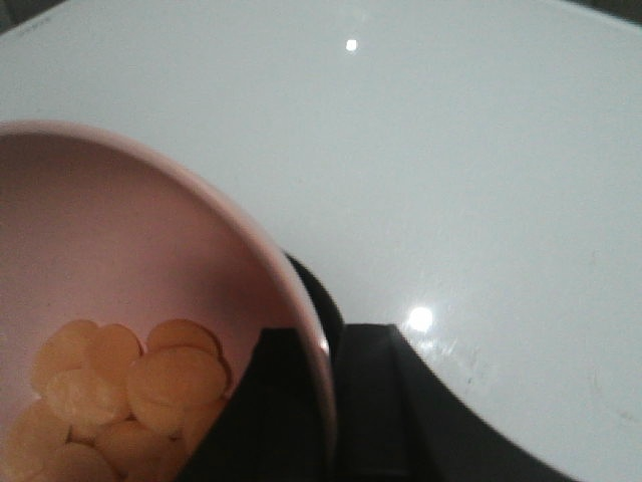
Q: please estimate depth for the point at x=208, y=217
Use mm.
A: About 139 mm.
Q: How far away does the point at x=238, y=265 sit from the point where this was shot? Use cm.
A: Estimated at 14.1 cm.
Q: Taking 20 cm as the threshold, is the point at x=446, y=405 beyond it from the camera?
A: no
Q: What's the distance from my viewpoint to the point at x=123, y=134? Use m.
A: 0.447 m.
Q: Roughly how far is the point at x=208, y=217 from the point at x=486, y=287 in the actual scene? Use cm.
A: roughly 25.4 cm
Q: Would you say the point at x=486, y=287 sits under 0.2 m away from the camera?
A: no
